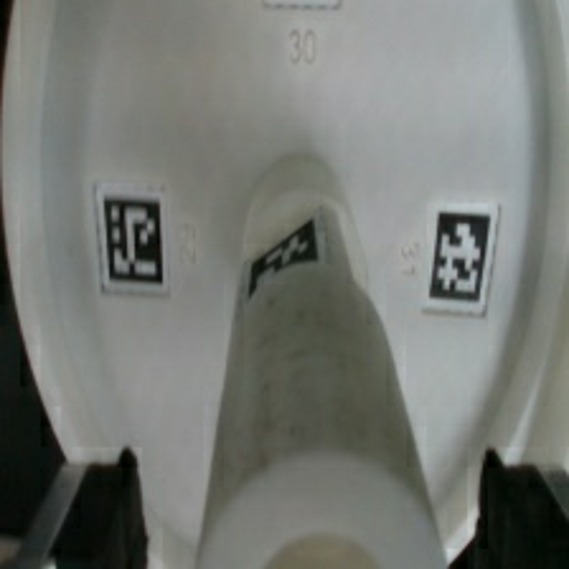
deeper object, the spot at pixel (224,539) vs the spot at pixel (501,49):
spot at pixel (501,49)
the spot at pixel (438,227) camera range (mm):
153
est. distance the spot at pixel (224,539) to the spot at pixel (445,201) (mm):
118
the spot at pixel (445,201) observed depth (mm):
151
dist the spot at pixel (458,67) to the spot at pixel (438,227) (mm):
33
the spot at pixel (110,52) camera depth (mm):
135
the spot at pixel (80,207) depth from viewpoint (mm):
146
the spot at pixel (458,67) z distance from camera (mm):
140
